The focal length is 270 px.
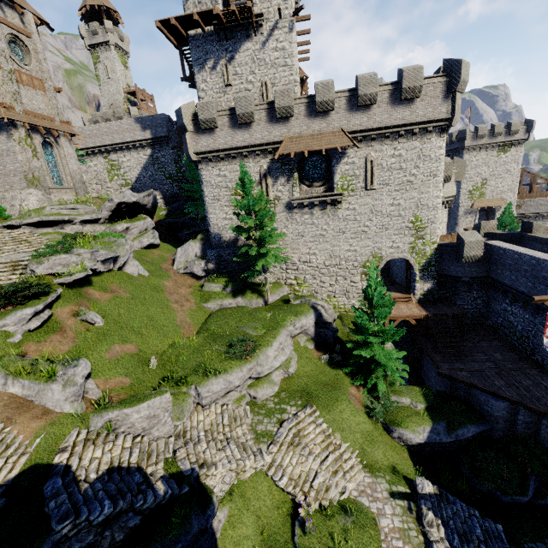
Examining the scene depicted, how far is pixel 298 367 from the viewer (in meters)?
17.9

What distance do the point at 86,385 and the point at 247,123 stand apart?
20120mm

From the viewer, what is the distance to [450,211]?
5378 cm

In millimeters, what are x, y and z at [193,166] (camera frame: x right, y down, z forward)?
(-8761, -11759, 29984)

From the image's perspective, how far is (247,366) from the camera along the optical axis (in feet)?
52.0

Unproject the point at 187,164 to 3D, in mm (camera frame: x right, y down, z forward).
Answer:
(-9515, -12071, 30297)

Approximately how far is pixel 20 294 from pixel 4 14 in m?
24.2

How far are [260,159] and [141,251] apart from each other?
14.3m

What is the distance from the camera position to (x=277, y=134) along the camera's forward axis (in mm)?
21391

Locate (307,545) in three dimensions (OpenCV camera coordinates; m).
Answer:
(1.30, 10.48, 10.56)

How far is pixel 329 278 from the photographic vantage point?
24.3m

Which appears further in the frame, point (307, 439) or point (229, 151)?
point (229, 151)

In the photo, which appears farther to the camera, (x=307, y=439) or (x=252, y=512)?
(x=307, y=439)

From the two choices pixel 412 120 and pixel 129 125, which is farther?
pixel 129 125

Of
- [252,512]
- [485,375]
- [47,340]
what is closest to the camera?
[252,512]

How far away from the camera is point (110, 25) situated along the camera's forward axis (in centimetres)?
5200

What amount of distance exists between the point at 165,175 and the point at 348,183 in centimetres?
2590

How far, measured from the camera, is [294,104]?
20.6 m

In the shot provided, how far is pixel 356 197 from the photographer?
73.7 feet

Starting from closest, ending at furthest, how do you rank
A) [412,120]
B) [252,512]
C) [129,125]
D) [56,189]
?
[252,512] → [412,120] → [56,189] → [129,125]

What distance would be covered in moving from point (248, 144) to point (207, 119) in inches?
141

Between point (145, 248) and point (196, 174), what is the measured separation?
9.82m

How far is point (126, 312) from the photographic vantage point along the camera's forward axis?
56.9ft
